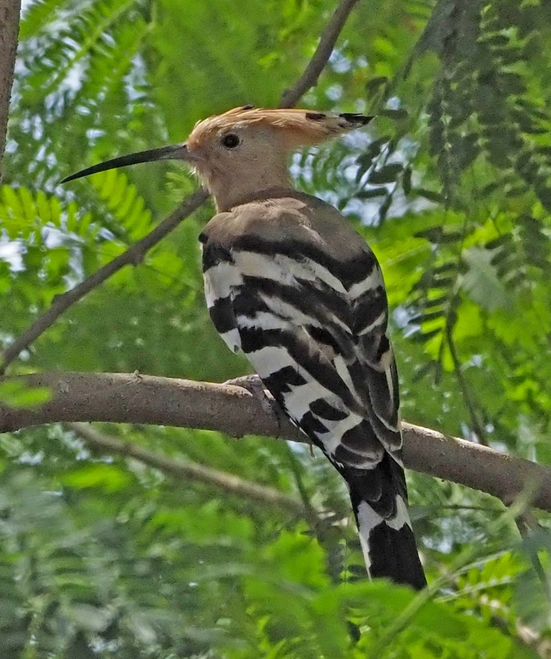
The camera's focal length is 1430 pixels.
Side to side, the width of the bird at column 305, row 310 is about 71 millimeters.
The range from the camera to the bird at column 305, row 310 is 595 millimeters.
